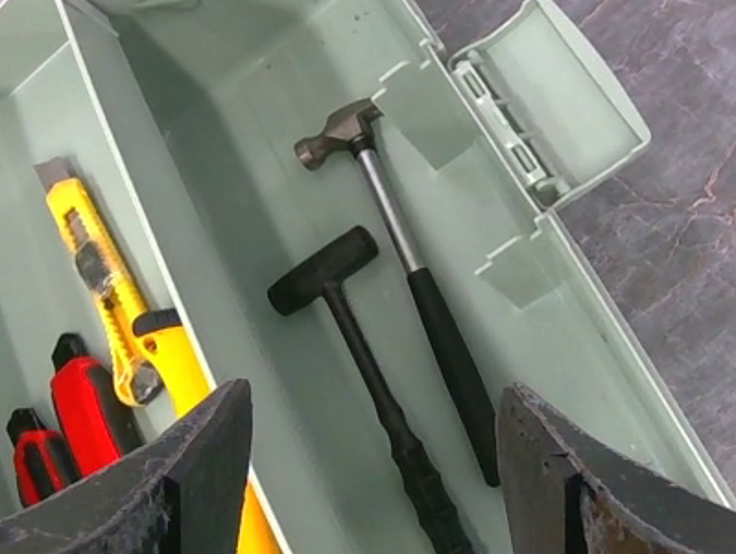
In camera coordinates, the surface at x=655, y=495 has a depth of 8.7 centimetres.
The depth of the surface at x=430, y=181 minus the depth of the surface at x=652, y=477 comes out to 35.1 centimetres.
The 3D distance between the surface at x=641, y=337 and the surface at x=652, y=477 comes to 30.4 centimetres.
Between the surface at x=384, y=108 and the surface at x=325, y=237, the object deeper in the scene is the surface at x=325, y=237.
